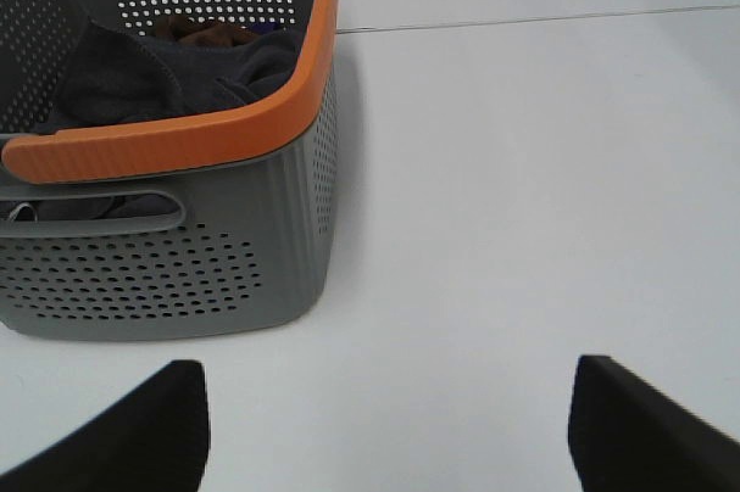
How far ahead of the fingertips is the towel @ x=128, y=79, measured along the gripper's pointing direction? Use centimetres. 35.3 cm
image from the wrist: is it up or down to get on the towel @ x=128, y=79 up
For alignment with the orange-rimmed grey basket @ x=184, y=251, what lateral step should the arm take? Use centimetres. left: 11.3 cm
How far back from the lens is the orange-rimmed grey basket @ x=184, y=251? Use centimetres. 34.7 cm
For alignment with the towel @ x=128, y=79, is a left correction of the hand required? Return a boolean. true
